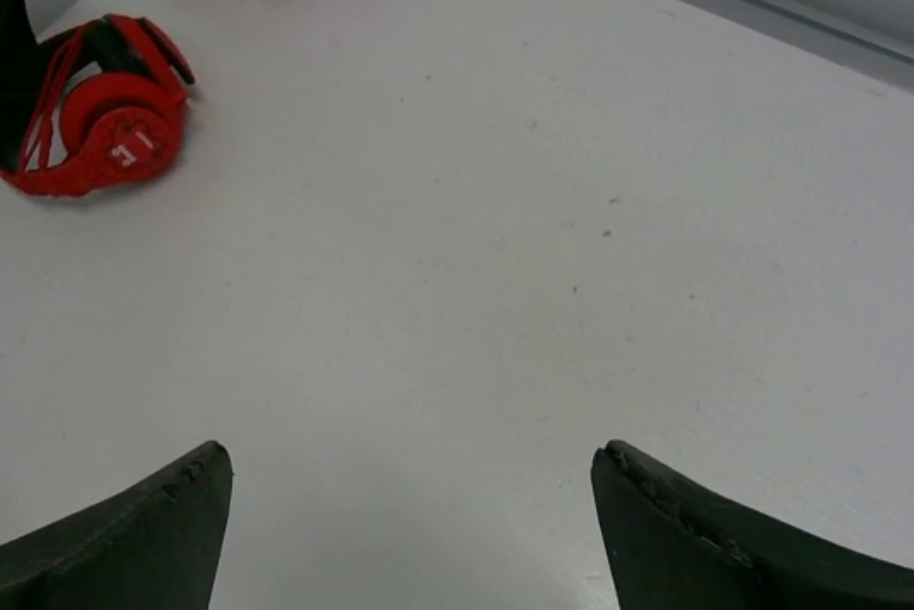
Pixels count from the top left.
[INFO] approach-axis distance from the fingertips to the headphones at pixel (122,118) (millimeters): 364
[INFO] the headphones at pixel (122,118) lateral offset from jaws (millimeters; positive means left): 208
